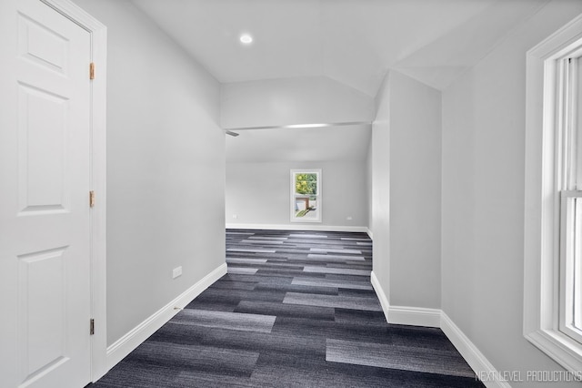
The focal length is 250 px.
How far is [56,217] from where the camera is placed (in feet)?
4.24

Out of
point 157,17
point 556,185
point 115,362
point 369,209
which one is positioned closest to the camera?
point 556,185

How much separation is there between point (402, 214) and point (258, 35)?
6.35 ft

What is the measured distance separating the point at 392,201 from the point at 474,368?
1196 millimetres

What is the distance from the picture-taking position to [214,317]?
2230 millimetres

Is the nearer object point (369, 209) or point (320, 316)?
point (320, 316)

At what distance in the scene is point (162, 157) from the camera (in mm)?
2088

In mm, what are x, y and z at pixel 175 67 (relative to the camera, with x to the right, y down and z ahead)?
(-1030, -1118, 2256)

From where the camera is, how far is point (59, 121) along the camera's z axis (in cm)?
129

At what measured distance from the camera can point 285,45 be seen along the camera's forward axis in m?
2.30

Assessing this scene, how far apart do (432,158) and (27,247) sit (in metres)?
2.58

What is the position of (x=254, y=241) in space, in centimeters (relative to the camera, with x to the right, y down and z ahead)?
(-82, 106, 566)

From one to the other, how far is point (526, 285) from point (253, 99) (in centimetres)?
288

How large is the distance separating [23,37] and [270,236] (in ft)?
18.1

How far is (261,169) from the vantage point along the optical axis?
7582 mm

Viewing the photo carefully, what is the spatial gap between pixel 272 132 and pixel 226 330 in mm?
4408

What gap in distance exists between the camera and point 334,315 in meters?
2.29

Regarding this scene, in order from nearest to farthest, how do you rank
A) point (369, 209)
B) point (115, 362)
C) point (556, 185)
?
point (556, 185), point (115, 362), point (369, 209)

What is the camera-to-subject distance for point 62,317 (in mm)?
1317

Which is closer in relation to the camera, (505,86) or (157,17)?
(505,86)

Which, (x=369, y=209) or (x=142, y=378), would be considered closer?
(x=142, y=378)

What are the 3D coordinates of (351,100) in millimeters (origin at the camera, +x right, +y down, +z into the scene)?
(689, -1063, 2896)

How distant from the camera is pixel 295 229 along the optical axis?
734 cm
